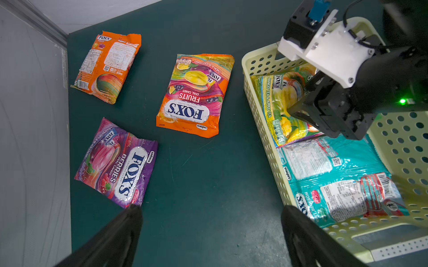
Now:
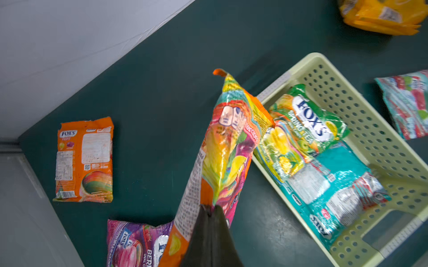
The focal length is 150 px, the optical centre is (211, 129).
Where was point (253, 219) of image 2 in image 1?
[232, 177]
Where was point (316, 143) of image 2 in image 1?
hidden
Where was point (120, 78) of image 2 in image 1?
[163, 11]
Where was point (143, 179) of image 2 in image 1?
[146, 98]
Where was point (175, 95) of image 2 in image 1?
[204, 38]
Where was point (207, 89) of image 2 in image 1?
[235, 42]
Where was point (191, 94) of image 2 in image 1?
[218, 41]
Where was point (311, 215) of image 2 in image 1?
[298, 194]
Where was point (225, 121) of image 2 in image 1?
moved
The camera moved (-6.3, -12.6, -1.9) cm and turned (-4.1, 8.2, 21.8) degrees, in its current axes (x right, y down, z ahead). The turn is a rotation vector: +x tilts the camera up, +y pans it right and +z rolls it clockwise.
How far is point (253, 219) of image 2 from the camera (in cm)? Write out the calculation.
Match in image 1: (232, 177)
Lens distortion: small, but non-square pixels can throw off triangulation
Depth ≈ 31.6 cm
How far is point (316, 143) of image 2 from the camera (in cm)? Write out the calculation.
Match in image 1: hidden, so can't triangulate
Depth ≈ 28.5 cm
